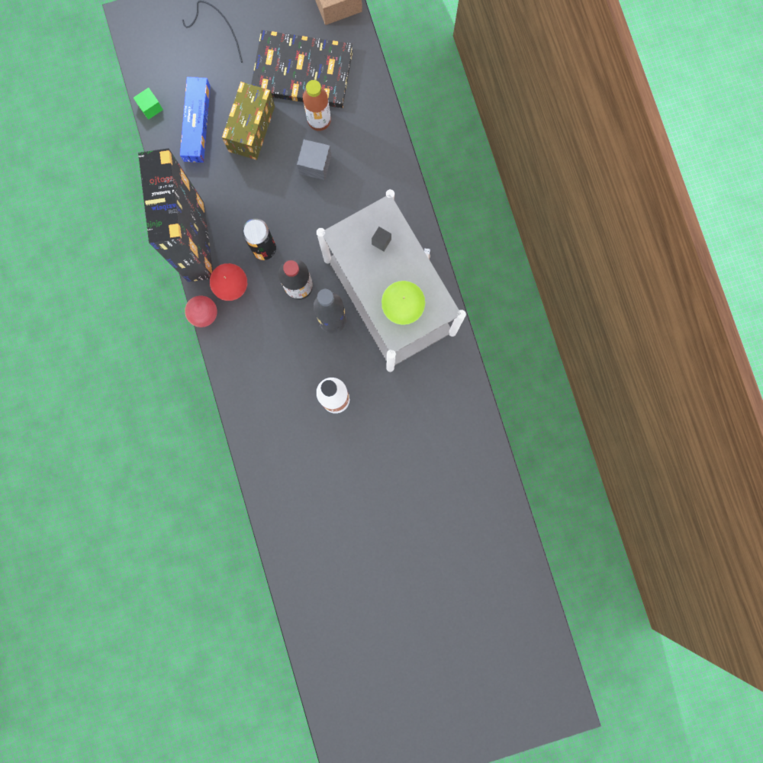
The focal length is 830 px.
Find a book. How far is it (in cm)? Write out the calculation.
Position in the image: (301, 65)
Edge pixels: (256, 62), (348, 76)
Apparent size = √((348 − 256)² + (76 − 62)²) = 93 px
Physical size ≈ 20.6 cm
Depth = focal length × physical size ÷ apparent size = 830 × 20.6 ÷ 93 = 183.8 cm
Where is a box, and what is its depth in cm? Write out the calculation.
Position in the image: (249, 120)
Edge pixels: (237, 153), (260, 87)
Apparent size = √((260 − 237)² + (153 − 87)²) = 70 px
Physical size ≈ 14.6 cm
Depth = focal length × physical size ÷ apparent size = 830 × 14.6 ÷ 70 = 173.1 cm
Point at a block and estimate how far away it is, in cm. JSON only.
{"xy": [148, 103], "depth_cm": 180.8}
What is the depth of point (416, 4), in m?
2.538
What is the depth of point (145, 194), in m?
1.511
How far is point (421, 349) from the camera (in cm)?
177.4
